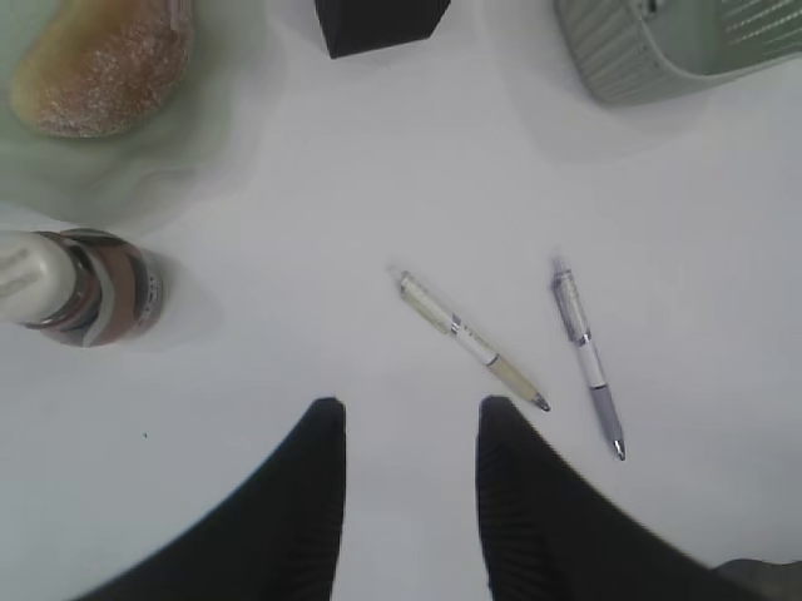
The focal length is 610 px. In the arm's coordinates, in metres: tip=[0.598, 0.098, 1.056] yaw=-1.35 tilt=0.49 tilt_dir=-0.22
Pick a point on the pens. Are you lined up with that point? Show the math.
Pens: pixel (471, 341)
Going straight down, the gripper lands at: (308, 360)
Gap right in the image ≈ 0.108 m
Gap up in the image ≈ 0.014 m
Image right, in the arm's axes = (cos(yaw), sin(yaw)) = (cos(-1.35), sin(-1.35)) = (0.219, -0.976)
Image up, in the arm's axes = (-sin(yaw), cos(yaw)) = (0.976, 0.219)
Move = gap right · image right + gap up · image up = 0.108 · (0.219, -0.976) + 0.014 · (0.976, 0.219) = (0.037, -0.102) m
Goal = tip + move = (0.598, 0.098) + (0.037, -0.102) = (0.635, -0.004) m
Length of the move = √(0.037² + (-0.102)²) = 0.109 m
Lined up (within 0.02 m)? 0.109 ≥ 0.02, so no
